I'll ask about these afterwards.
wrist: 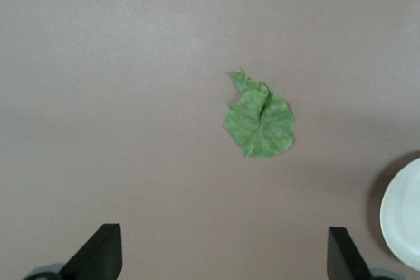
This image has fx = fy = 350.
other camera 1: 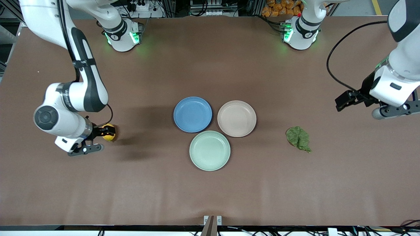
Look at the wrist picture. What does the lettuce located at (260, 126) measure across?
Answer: About 0.104 m
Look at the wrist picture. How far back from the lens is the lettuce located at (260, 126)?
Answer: About 0.565 m
